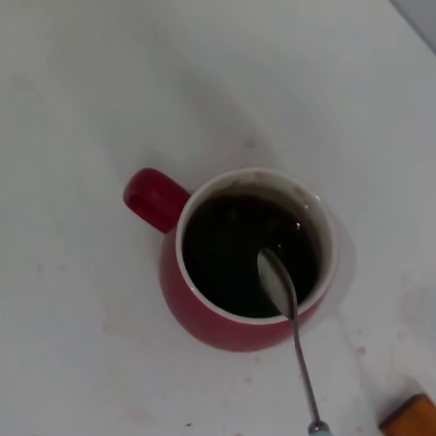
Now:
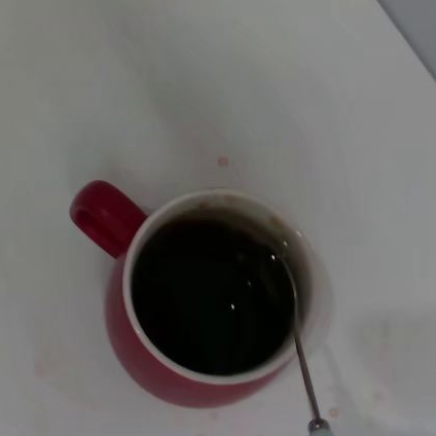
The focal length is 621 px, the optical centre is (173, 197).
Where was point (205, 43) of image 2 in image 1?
[225, 40]
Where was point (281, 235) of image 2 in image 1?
[303, 201]
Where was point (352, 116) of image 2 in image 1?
[361, 94]
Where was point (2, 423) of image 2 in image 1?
[82, 375]
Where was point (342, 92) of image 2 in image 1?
[351, 73]
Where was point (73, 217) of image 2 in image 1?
[126, 201]
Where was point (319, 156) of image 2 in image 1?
[334, 132]
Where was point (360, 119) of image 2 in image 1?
[368, 96]
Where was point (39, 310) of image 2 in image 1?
[103, 281]
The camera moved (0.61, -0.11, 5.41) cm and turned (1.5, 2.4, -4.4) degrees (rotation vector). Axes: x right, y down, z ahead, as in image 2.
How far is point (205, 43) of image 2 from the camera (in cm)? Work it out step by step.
Same point in image 1: (225, 40)
Lens distortion: small
Corrected for the turn = (225, 40) rotated by (-1.5, -2.4, 4.4) degrees = (210, 61)
Disparity in y = 61 - 43 = 18 px
Pixels from centre = 61 - 197 = -136 px
Depth = (focal length · move down - pixels from centre · move ahead) / disparity = (621 · (-0.11) - (-136) · 5.41) / 18 = (-68.31 - (-735.76)) / 18 = 667.45 / 18 = 37.1 cm
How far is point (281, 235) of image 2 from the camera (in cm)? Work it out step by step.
Same point in image 1: (303, 201)
Lens distortion: small
Corrected for the turn = (303, 201) rotated by (-1.5, -2.4, 4.4) degrees = (275, 226)
Disparity in y = 226 - 235 = -9 px, too small to triangulate
Estimated depth ≈ 26.2 cm
